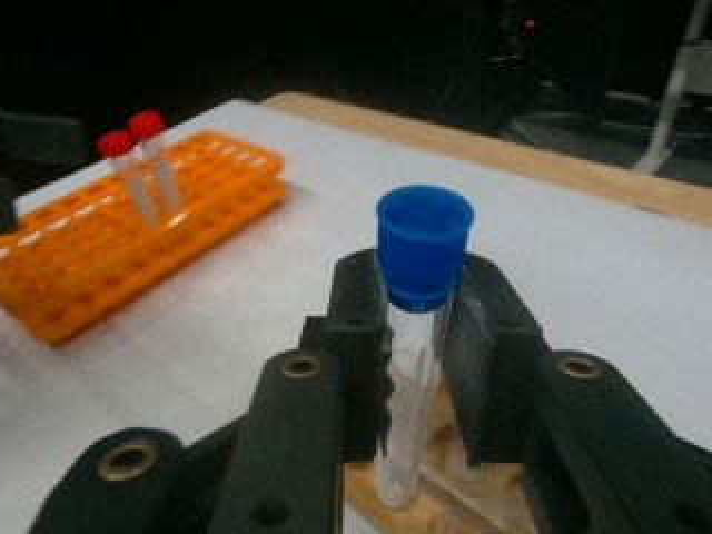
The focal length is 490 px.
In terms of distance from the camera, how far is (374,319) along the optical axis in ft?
0.240

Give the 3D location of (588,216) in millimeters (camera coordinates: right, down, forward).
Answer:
(196, -42, 403)

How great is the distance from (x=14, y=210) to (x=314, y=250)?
0.762 feet

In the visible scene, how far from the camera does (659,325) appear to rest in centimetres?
30.7

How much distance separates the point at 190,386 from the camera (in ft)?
1.020

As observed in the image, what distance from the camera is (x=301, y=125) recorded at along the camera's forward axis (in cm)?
60.6

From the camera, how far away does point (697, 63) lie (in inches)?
55.15

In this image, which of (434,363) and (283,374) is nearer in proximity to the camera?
(283,374)

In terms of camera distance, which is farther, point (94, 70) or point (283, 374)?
point (94, 70)

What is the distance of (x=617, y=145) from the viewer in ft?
5.652

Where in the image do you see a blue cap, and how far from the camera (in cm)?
(423, 263), 7.0 cm

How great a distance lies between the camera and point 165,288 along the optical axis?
38.9 cm

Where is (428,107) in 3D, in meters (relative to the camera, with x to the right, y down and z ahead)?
(0.253, -0.556, 1.682)

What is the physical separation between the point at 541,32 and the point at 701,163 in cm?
81.3

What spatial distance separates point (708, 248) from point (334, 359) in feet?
1.297

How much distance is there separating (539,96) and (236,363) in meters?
2.150

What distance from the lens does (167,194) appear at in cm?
37.5

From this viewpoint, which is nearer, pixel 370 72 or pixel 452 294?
pixel 452 294
